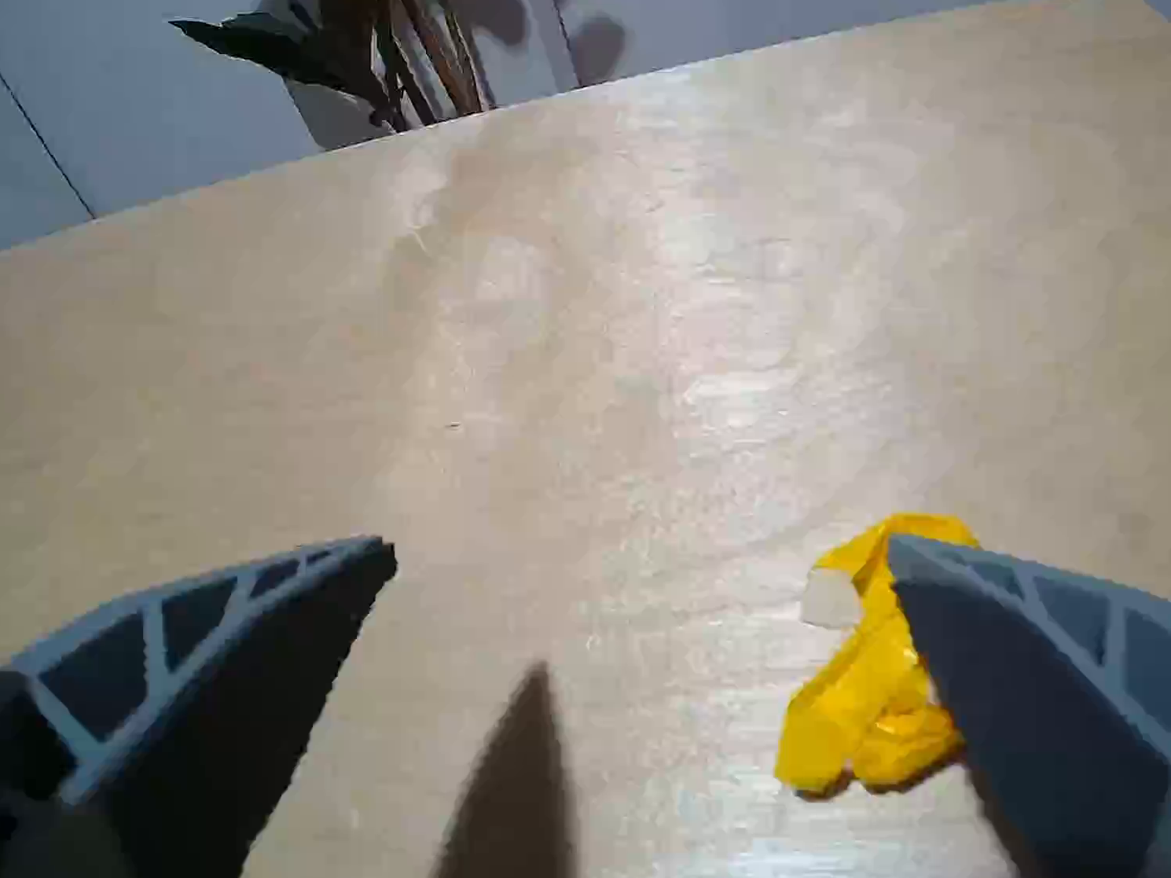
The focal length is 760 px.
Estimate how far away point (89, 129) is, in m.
1.618
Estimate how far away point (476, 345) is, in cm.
24.5
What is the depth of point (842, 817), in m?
0.121
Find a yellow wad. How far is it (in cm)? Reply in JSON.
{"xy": [869, 692], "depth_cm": 11.6}
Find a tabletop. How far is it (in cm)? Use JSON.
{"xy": [640, 321], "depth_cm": 23.4}
